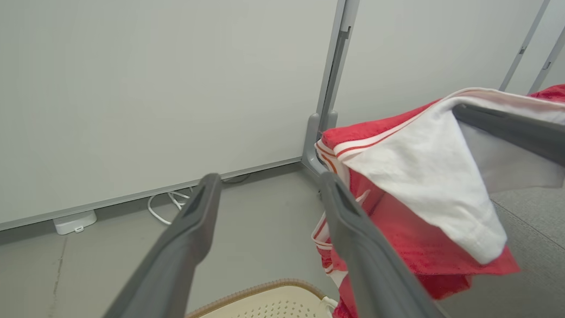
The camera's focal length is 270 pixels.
The depth at the surface at (456,102) is 177 millimetres.
The distance between the camera and the surface at (14,235) comes out to 625 millimetres.
The estimated depth of the surface at (305,45) from the camera is 721 millimetres.
Relative to the camera, the surface at (205,2) sits at a depth of 551 millimetres.
From the camera's viewpoint, the farther of the surface at (45,259) and the surface at (313,85) is the surface at (313,85).
The estimated distance from the surface at (313,85) to the surface at (190,159) is 425 millimetres.
The camera is separated from the surface at (190,159) by 725 millimetres.
